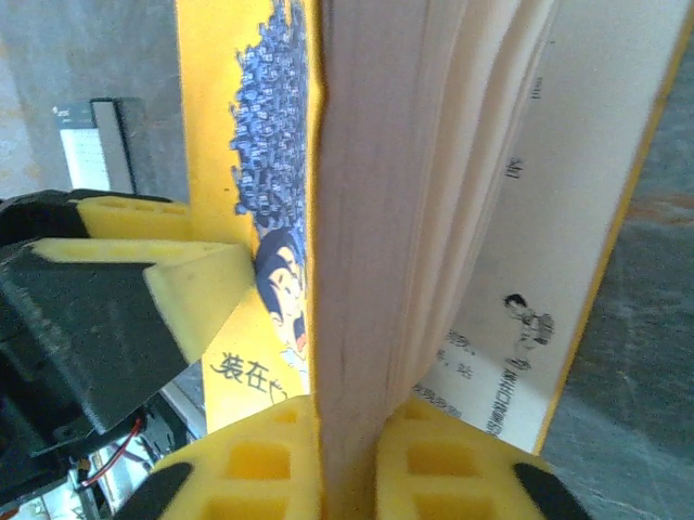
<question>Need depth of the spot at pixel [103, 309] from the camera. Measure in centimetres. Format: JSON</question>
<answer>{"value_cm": 11.2}</answer>
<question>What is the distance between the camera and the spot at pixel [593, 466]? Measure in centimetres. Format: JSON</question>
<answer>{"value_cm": 9.6}</answer>
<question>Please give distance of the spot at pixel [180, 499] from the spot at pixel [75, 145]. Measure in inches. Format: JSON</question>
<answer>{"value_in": 11.7}</answer>
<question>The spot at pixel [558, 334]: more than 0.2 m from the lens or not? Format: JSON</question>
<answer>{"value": false}</answer>
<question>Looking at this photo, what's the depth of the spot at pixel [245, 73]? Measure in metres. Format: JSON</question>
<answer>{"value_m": 0.129}</answer>
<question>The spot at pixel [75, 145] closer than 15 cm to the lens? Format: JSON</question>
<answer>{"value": false}</answer>
